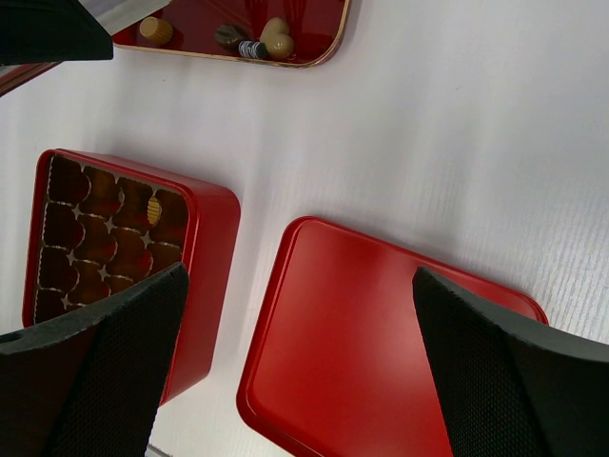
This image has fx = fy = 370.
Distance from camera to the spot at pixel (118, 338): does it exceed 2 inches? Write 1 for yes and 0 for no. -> 1
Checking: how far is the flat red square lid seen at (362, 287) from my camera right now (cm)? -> About 27.2 centimetres from the camera.
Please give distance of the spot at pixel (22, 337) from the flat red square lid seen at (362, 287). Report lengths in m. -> 0.221 metres
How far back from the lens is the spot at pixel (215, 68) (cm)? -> It's about 31.5 centimetres away.
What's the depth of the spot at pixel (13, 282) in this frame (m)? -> Somewhere near 0.456 metres.
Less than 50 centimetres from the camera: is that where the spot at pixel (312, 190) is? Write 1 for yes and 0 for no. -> 1
